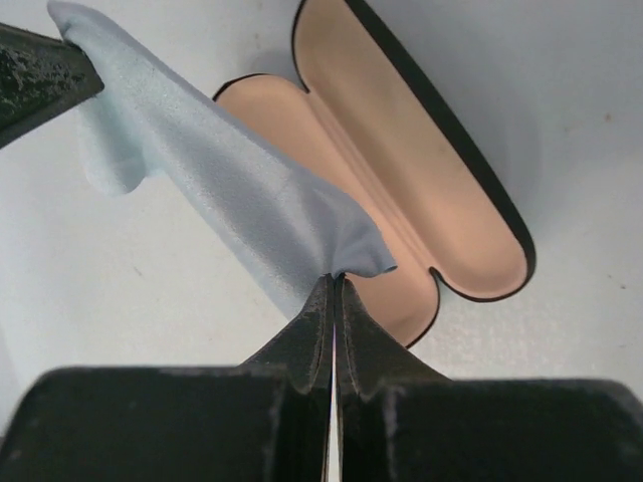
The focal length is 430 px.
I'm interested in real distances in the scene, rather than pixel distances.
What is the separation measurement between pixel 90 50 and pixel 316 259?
0.094 metres

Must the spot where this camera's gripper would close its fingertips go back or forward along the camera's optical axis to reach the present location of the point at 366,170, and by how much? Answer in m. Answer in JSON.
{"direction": "forward", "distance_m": 0.073}

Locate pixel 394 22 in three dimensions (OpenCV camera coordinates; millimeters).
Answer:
(36, -106, 208)

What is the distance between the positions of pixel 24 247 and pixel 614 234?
0.427m

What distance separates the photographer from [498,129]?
0.652ft

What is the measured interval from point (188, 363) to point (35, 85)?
0.780ft

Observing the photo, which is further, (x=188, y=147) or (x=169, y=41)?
(x=169, y=41)

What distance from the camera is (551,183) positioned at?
0.194 m

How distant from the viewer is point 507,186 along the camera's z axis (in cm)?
20.2

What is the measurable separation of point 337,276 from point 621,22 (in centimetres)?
15.7

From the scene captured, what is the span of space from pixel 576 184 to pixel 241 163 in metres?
0.148

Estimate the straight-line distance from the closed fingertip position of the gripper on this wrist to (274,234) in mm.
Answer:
28

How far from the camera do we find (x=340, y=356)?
84 mm

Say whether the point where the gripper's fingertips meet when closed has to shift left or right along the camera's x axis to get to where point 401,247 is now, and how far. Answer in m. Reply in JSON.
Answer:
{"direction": "right", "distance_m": 0.037}

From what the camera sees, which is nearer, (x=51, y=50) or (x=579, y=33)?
(x=51, y=50)

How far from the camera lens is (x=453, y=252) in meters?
0.205

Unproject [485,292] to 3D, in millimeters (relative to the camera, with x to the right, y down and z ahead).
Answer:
(76, 24, 197)

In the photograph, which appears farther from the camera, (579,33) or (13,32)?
(579,33)

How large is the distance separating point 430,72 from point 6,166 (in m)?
0.347

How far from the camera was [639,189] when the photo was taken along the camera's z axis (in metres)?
0.180

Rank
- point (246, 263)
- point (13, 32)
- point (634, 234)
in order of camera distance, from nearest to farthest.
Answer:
point (13, 32), point (246, 263), point (634, 234)

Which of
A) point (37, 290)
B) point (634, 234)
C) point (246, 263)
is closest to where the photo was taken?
point (246, 263)

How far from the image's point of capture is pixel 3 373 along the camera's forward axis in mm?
436

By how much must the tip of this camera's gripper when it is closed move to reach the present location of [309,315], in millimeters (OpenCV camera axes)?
(-7, 1, -43)

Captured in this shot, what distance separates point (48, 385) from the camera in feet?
0.111

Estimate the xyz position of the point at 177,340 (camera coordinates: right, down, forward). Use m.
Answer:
(-0.105, 0.073, 0.322)

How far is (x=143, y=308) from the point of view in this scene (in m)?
0.329
